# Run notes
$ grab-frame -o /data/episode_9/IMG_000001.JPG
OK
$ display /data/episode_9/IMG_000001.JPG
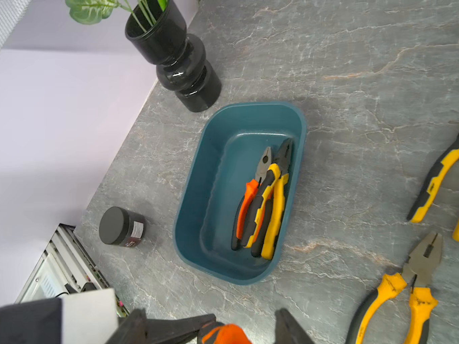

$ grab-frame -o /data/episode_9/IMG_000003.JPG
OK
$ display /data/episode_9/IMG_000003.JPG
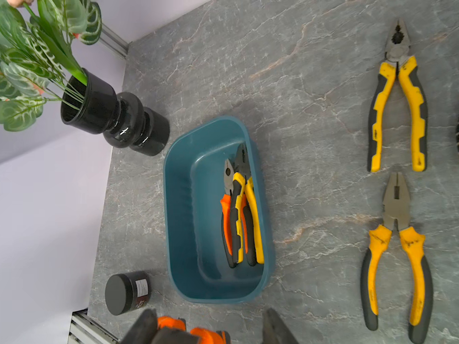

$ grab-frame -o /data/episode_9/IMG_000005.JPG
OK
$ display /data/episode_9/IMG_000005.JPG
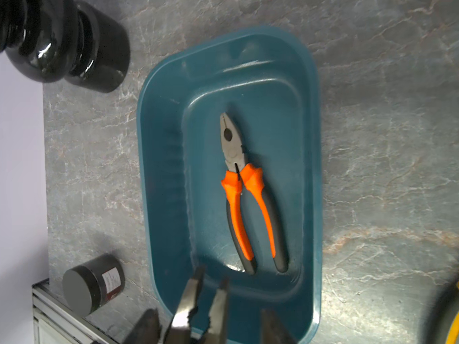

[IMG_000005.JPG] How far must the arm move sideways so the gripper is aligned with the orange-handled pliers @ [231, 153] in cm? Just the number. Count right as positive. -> 2.4
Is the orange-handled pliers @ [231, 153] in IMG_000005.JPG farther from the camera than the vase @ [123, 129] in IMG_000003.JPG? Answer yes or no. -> no
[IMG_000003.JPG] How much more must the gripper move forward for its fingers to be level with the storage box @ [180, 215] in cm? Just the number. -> 26.8
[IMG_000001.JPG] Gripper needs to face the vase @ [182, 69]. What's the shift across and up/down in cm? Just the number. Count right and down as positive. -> -4.6, -9.6
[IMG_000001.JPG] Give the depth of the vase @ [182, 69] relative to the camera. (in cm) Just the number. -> 39.4
